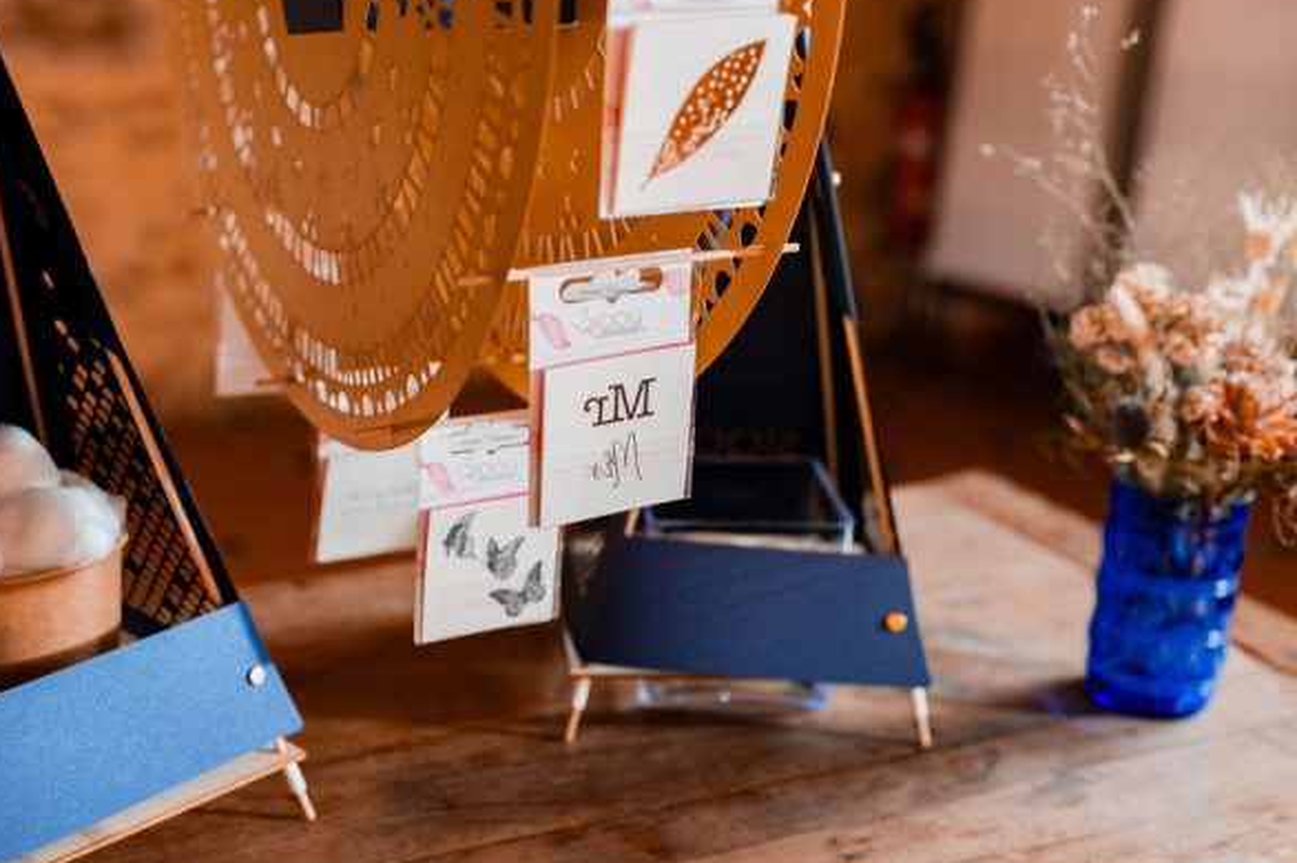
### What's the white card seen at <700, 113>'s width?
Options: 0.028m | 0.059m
0.059m

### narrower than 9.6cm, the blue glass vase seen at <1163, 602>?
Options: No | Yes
Yes

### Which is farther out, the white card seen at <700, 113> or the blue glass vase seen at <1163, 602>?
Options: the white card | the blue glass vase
the blue glass vase

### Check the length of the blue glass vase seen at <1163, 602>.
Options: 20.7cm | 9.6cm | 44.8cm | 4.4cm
9.6cm

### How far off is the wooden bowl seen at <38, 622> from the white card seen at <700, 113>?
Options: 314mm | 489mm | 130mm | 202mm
314mm

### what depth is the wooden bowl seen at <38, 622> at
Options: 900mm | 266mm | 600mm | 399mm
900mm

